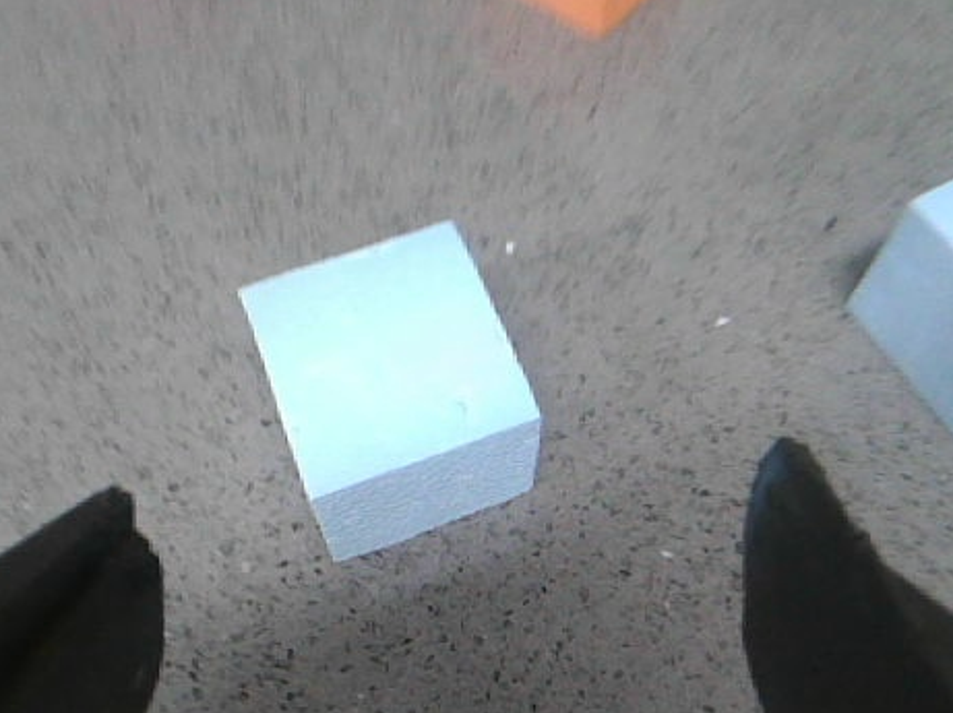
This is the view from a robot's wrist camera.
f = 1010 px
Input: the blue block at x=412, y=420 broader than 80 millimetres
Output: no
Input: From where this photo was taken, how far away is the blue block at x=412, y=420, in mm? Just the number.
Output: 241
